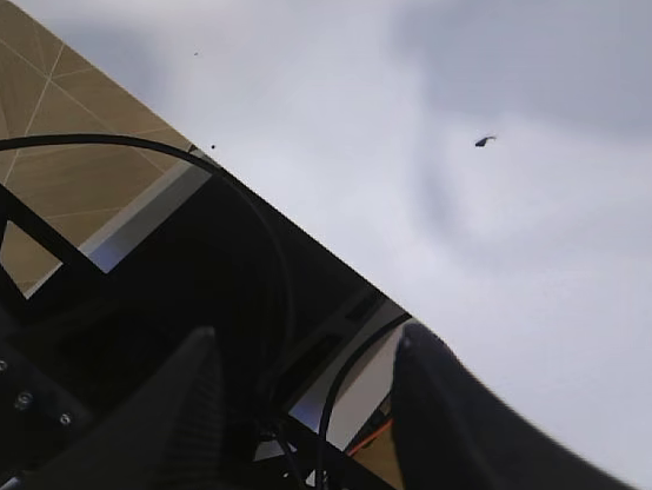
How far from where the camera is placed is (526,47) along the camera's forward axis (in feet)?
0.814

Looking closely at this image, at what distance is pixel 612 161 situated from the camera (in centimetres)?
25.0

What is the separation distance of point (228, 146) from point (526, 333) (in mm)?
177

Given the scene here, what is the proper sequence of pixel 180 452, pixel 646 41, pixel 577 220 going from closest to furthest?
pixel 180 452, pixel 646 41, pixel 577 220

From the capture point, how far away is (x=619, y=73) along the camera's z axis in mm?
240

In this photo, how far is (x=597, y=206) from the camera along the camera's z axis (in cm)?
25.6

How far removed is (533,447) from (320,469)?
31.4 cm

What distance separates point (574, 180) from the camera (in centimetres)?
25.6

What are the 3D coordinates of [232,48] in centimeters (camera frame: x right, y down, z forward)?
(-4.8, -10.0, 29.1)

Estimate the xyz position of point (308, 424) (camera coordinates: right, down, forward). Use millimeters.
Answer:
(-19, 199, 653)

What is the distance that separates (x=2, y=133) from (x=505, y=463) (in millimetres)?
1550

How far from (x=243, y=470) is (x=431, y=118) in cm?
27.6

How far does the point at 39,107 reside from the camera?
1305 millimetres

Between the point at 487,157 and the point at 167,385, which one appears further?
the point at 487,157

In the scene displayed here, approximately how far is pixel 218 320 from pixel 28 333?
0.190 metres

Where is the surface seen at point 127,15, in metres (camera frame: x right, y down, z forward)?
(-0.107, -0.123, 0.305)

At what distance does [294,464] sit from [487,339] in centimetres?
18.0

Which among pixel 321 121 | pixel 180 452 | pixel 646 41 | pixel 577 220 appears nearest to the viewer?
pixel 180 452

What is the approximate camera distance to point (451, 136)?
268 mm

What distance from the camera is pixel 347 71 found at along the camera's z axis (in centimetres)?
27.5

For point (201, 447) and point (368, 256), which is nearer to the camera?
point (201, 447)

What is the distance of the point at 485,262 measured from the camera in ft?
0.913

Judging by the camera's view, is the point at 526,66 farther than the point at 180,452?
Yes
